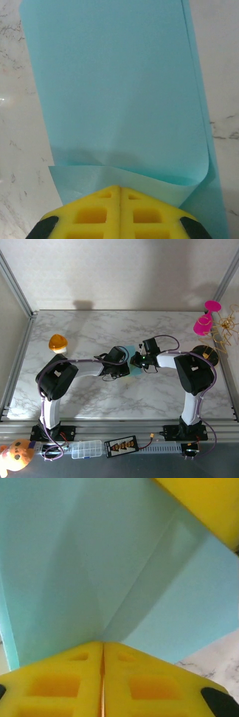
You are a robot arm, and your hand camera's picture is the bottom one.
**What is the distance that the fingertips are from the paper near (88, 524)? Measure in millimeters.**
About 45 mm.

